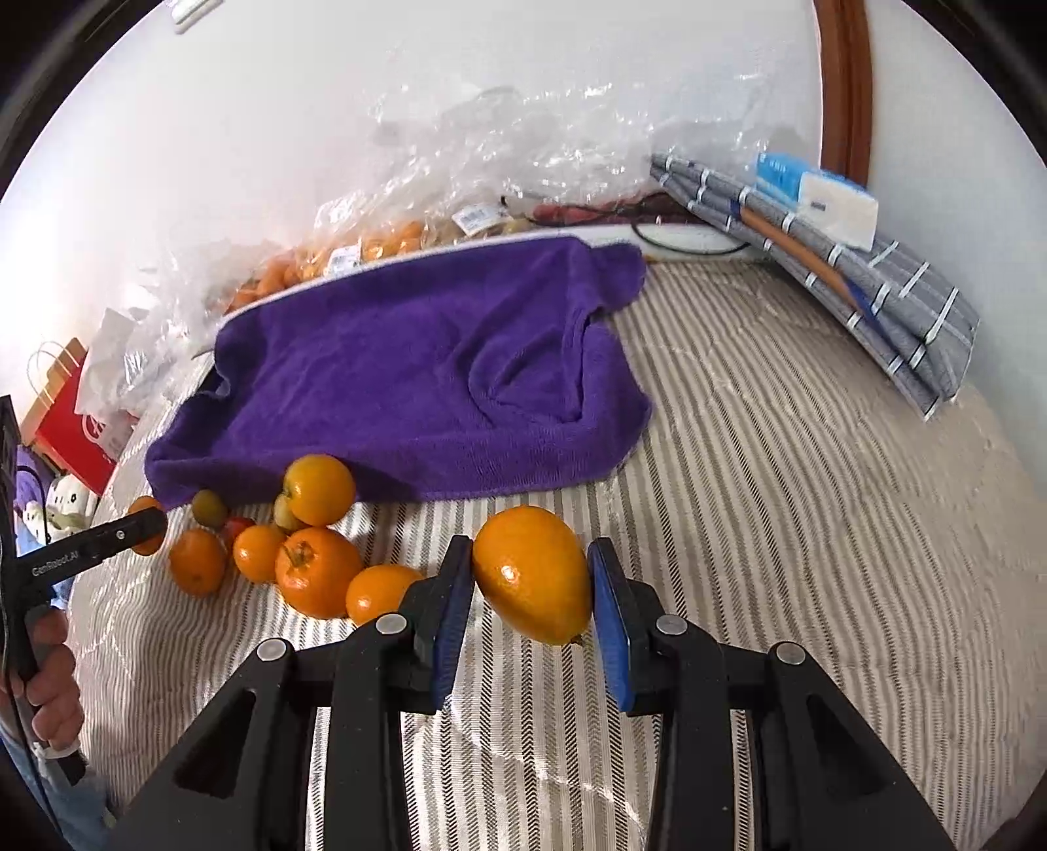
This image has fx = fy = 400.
How much jaw opening does the smooth oval orange fruit seen at <529, 560> require?
Answer: Around 29 mm.
What's the distance from my viewpoint to the striped cover seen at <783, 501>?
Answer: Around 164 mm.
